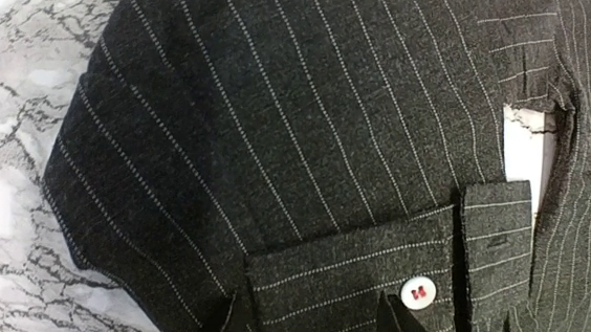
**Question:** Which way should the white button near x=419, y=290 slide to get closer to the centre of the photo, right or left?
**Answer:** left

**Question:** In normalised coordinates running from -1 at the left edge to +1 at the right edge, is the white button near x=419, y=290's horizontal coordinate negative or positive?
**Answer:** positive

